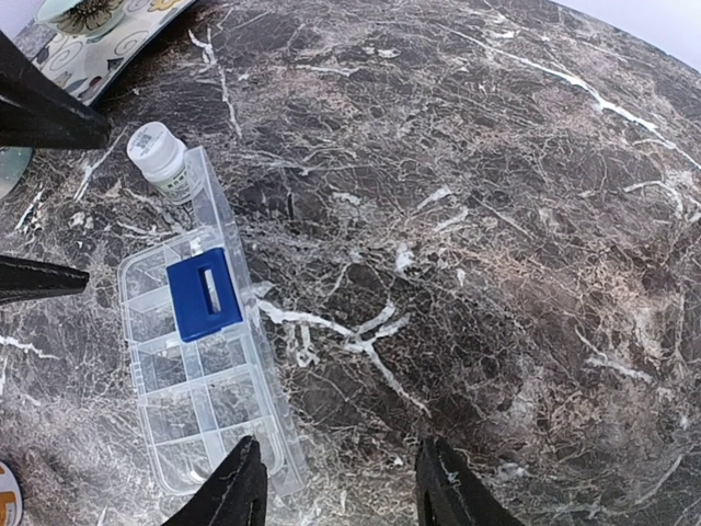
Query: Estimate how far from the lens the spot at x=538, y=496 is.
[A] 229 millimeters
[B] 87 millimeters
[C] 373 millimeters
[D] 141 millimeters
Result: D
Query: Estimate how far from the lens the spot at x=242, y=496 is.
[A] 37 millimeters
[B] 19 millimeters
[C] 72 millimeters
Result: C
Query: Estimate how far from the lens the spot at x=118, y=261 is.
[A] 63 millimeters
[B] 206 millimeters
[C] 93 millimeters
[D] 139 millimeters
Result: B
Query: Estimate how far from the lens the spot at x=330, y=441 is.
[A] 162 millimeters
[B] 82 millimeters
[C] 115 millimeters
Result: A
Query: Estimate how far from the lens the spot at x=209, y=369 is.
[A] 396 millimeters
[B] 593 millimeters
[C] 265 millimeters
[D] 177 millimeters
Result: D
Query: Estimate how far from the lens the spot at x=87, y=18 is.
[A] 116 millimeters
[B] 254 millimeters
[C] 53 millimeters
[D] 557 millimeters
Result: B
